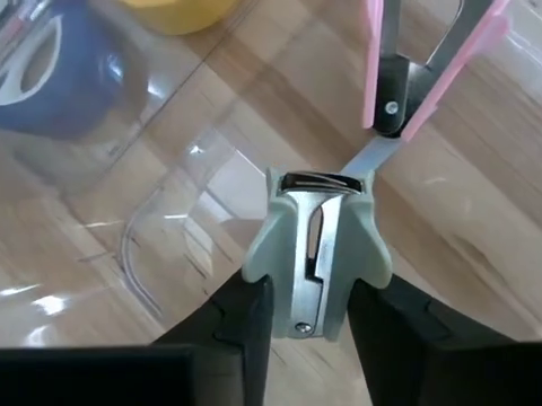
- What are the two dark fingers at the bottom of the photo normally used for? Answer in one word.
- Gripping
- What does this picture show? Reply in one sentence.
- A black gripper holds a pale green and metal tool above clear plastic and a wood-grain surface, with pink, blue and yellow items nearby.
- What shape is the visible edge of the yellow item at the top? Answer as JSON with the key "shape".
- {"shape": "curved"}
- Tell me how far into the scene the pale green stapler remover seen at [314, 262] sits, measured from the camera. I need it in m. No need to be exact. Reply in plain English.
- Maybe 0.10 m.
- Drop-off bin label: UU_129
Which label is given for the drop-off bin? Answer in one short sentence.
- The drop-off bin label is UU_129.
